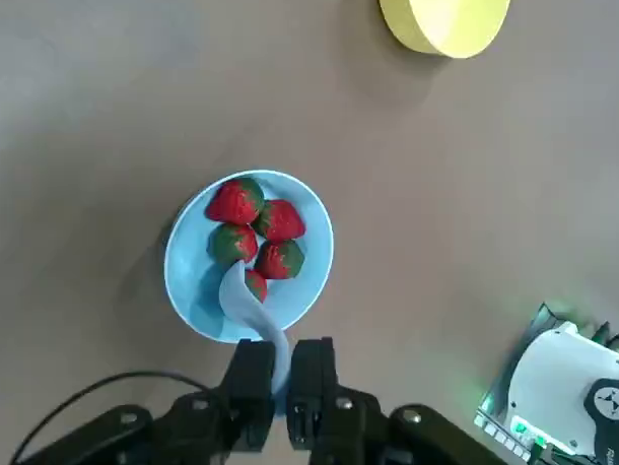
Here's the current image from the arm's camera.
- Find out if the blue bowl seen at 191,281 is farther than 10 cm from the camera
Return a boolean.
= true
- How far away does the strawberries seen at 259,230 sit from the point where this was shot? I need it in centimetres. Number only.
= 27.6
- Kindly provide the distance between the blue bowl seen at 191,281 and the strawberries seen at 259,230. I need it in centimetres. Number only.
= 5.9
